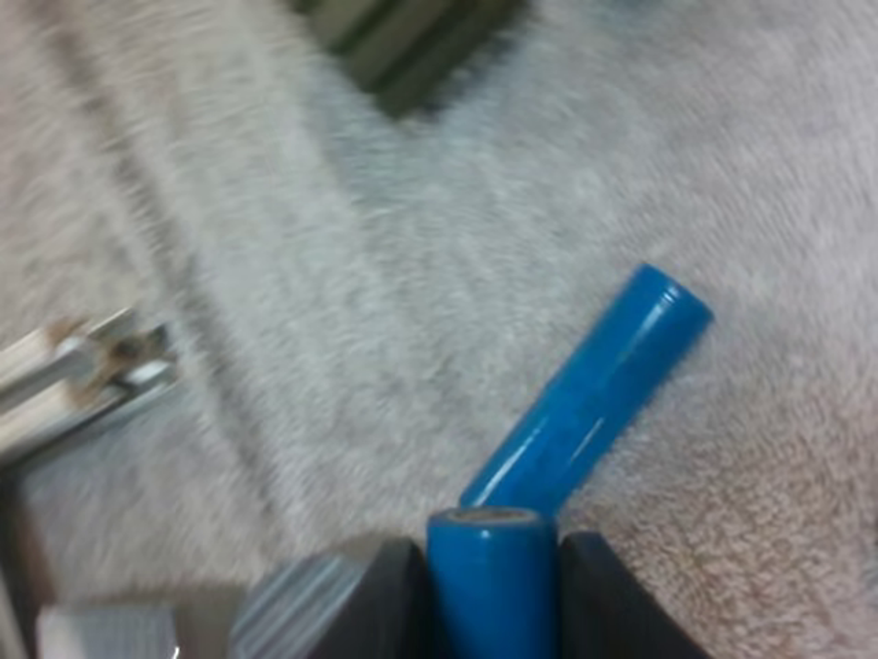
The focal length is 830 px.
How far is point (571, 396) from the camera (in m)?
0.163
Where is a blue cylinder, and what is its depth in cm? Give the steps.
Pixel: (656, 319)
Opposite edges: (551, 379), (619, 432)
Apparent span = √((619 - 551)² + (432 - 379)²) = 86 px
True span ≈ 1.7 cm
Depth = focal length × true span / apparent span = 830 × 1.7 / 86 = 16.4 cm
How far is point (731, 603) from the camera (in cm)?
16.1
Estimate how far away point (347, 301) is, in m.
0.189
